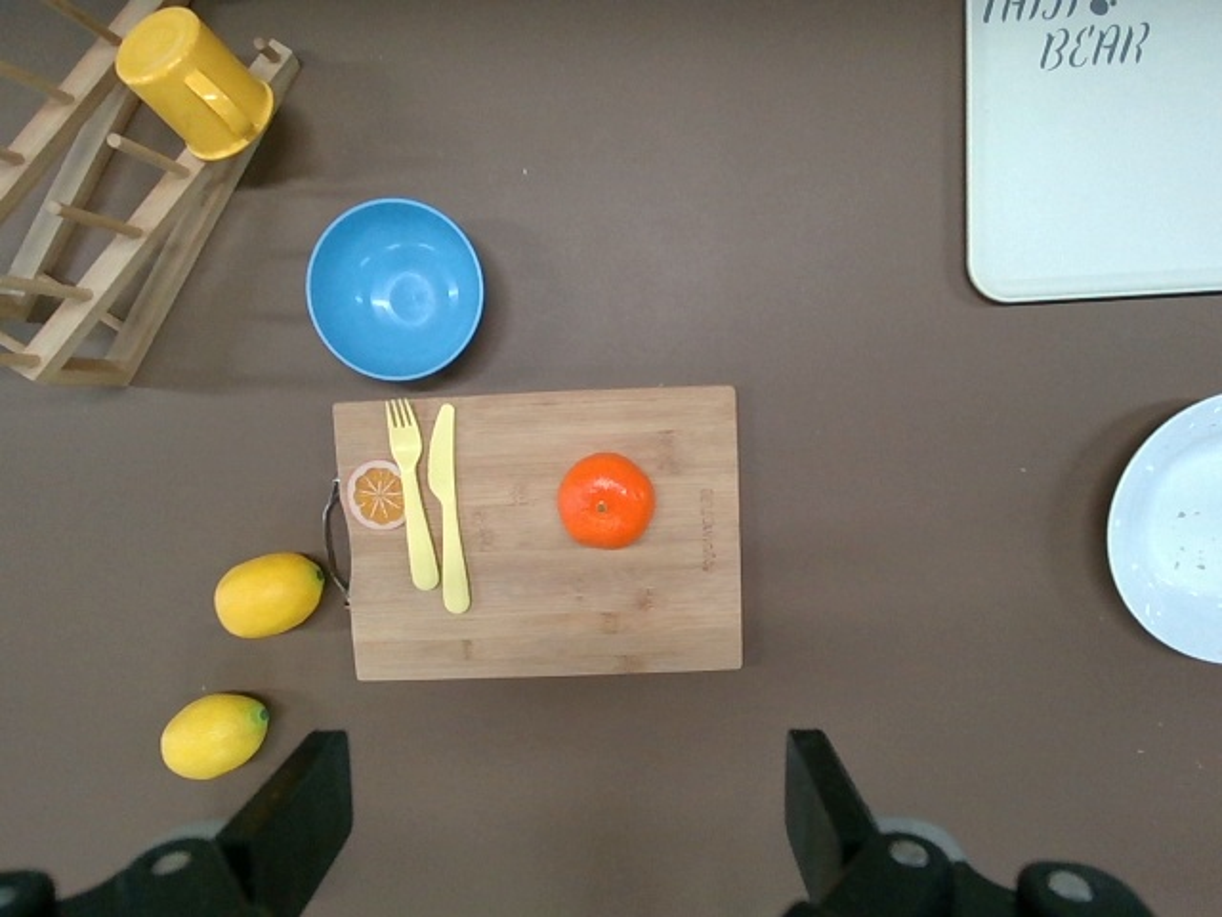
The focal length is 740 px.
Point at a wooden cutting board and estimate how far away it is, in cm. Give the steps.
Pixel: (562, 606)
Edge pixels: (350, 541), (737, 527)
Span in pixels = √((737 - 350)² + (541 - 527)²) = 387 px
Real span ≈ 32.1 cm
Depth = focal length · real span / span in pixels = 740 · 32.1 / 387 = 61.4 cm
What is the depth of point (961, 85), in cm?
57.9
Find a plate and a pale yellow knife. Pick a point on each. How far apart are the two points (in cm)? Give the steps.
Plate: pixel (1165, 520), depth ≈ 60.8 cm
Pale yellow knife: pixel (455, 591), depth ≈ 61.5 cm
Offset in the image plane ≈ 59.2 cm
Depth offset = 61.5 - 60.8 = 0.7 cm
Total distance = √(offset in the image plane² + depth offset²) = √(59.2² + 0.7²) = 59.2 cm
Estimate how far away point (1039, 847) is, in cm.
64.6
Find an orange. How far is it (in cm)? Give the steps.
Pixel: (604, 501)
Edge pixels: (558, 500), (653, 500)
Span in pixels = 653 - 558 = 95 px
Real span ≈ 7.3 cm
Depth = focal length · real span / span in pixels = 740 · 7.3 / 95 = 56.9 cm
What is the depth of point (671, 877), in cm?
65.6
